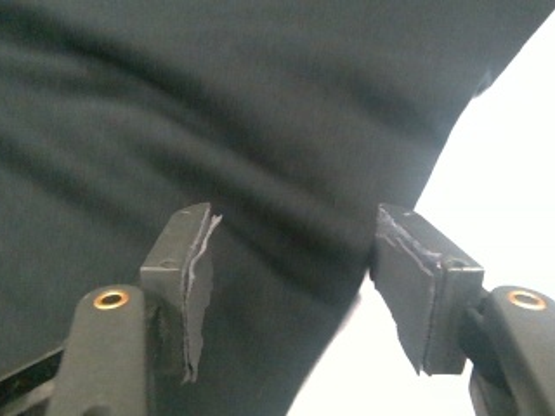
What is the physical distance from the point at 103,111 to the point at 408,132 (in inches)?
5.35

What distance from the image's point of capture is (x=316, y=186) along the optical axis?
15.5 centimetres

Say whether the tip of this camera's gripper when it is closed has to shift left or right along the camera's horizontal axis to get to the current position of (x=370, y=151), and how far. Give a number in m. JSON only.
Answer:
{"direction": "right", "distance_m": 0.035}

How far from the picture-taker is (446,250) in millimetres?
76

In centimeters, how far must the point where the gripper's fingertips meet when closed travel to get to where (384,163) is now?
6.8

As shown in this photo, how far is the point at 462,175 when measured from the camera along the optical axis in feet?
0.528

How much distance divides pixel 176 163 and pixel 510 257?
0.140 m

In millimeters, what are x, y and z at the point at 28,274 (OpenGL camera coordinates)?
(-98, -26, -143)

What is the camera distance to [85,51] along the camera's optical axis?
0.560 ft

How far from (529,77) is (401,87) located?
6.2 cm

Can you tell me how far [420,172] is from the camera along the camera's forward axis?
0.530 feet

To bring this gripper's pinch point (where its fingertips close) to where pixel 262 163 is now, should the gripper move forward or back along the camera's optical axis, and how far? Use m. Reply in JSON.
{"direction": "forward", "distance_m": 0.048}

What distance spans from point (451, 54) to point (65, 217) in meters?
0.183

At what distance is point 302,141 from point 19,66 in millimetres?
140

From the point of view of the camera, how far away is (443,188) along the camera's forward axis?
0.525ft

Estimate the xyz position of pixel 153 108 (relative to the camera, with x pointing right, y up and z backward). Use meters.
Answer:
(-0.056, 0.045, -0.167)

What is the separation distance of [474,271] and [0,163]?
18.6 cm

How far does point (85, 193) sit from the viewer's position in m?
0.157

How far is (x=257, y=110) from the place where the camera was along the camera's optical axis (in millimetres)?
162

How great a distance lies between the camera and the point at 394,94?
0.536ft

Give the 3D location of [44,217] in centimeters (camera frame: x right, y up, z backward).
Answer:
(-9.8, -0.4, -15.4)

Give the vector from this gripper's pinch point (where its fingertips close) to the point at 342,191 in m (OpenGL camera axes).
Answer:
(0.022, 0.013, -0.042)
